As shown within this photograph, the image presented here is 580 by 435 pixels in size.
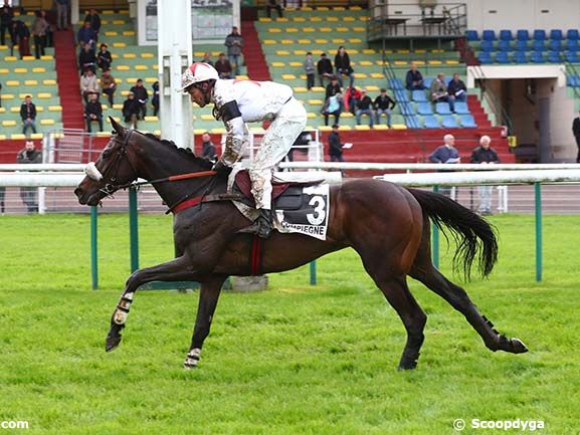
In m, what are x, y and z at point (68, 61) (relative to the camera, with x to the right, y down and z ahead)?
(-6.73, -4.74, 33.59)

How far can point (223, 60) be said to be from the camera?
1233 inches

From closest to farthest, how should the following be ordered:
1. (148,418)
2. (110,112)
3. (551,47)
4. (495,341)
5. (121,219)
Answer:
(148,418), (495,341), (121,219), (110,112), (551,47)

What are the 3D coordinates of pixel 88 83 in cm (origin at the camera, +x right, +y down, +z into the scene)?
(-553, -368, 3038)

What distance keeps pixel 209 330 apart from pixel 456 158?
47.6 feet

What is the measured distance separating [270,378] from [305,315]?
6.32 feet

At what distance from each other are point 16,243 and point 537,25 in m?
26.3

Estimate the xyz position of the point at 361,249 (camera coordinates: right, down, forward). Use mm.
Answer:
(500, 225, 7752)

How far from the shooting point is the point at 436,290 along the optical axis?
8.07 meters

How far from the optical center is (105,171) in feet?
26.7

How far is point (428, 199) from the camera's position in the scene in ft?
26.5

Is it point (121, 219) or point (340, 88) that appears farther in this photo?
point (340, 88)

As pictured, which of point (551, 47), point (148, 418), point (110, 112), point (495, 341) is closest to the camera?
point (148, 418)

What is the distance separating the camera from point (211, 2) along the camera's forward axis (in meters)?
34.6

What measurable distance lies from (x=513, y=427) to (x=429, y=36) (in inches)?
1200

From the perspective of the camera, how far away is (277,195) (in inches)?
310

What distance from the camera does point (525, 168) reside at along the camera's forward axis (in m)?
17.2

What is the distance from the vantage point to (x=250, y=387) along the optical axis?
7.11 m

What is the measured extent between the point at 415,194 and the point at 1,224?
10.0 m

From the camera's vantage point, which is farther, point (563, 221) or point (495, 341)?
point (563, 221)

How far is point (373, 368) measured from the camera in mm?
7659

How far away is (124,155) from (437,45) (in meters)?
29.0
